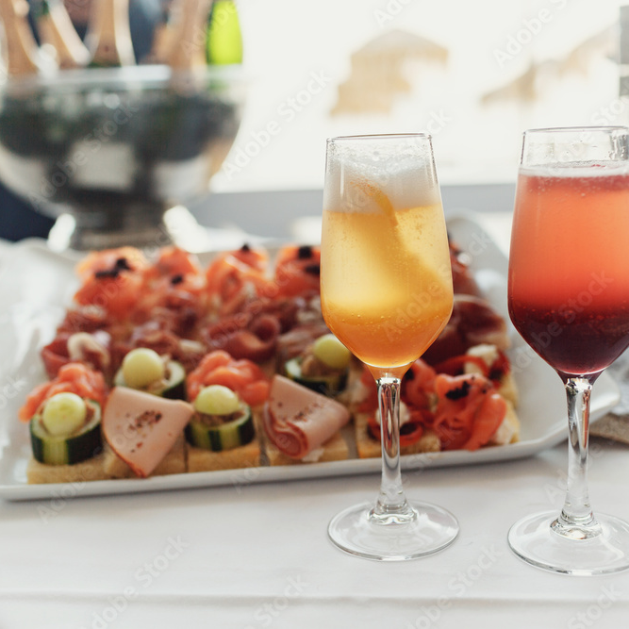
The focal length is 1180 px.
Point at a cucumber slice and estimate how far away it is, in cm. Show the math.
Location: (67, 442)
Endpoints: (33, 450), (100, 430)
Size in the image = sqrt((100 - 33)^2 + (450 - 430)^2) = 70 px
True size: about 3.7 cm
Depth = focal length * true size / size in the image = 1180 * 3.7 / 70 = 62.4 cm
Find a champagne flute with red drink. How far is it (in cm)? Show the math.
Location: (580, 312)
Endpoints: (576, 572), (580, 127)
Size in the image = sqrt((580 - 576)^2 + (572 - 127)^2) = 445 px
True size: about 20.6 cm
Depth = focal length * true size / size in the image = 1180 * 20.6 / 445 = 54.6 cm
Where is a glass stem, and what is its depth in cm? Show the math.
Location: (577, 466)
Endpoints: (575, 537), (579, 377)
Size in the image = sqrt((579 - 575)^2 + (537 - 377)^2) = 160 px
True size: about 7.6 cm
Depth = focal length * true size / size in the image = 1180 * 7.6 / 160 = 56.0 cm
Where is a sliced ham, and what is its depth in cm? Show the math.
Location: (142, 426)
Endpoints: (102, 423), (183, 430)
Size in the image = sqrt((183 - 102)^2 + (430 - 423)^2) = 81 px
True size: about 4.3 cm
Depth = focal length * true size / size in the image = 1180 * 4.3 / 81 = 62.6 cm
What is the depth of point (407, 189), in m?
0.56
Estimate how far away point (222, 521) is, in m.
0.58
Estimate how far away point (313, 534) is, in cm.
56.8
